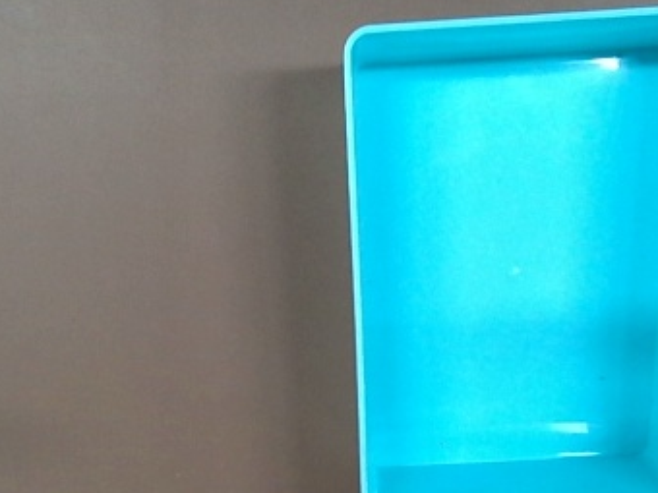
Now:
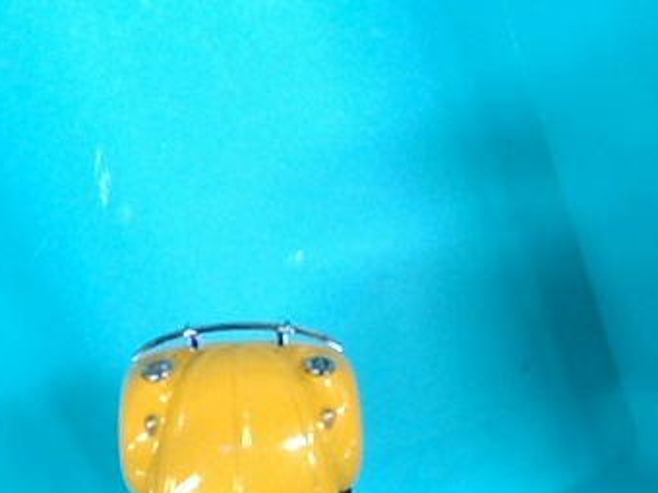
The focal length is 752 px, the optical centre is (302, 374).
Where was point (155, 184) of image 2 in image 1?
[460, 212]
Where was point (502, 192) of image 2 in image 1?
[626, 281]
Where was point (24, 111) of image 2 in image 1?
[417, 156]
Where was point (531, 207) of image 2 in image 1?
[638, 294]
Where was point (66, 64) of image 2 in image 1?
[446, 143]
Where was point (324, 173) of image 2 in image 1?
[542, 238]
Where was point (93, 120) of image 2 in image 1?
[446, 172]
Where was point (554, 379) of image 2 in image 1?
[615, 391]
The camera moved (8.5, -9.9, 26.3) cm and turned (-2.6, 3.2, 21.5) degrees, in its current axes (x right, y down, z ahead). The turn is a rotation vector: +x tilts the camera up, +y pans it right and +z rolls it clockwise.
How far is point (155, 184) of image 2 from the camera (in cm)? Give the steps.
In image 1: (460, 212)
Lens distortion: small
Without the rotation = (460, 212) rotated by (2.6, -3.2, -21.5) degrees = (343, 139)
Shift in x = 343 − 155 = 188 px
Pixels from centre = 343 − 302 = 41 px
Depth = (focal length × move right − pixels from centre × move ahead) / shift = (752 × 8.5 − 41 × 26.3) / 188 = (6392 − 1078.3) / 188 = 5313.7 / 188 = 28.3 cm
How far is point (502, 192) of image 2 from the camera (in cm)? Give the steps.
In image 1: (626, 281)
Lens distortion: small
Without the rotation = (626, 281) rotated by (2.6, -3.2, -21.5) degrees = (519, 145)
Shift in y = 145 − 192 = -47 px
Pixels from centre = 145 − 374 = -229 px
Depth = (focal length × move down − pixels from centre × move ahead) / shift = (752 × (-9.9) − (-229) × 26.3) / (-47) = (-7444.8 − (-6022.7)) / (-47) = -1422.1 / (-47) = 30.3 cm
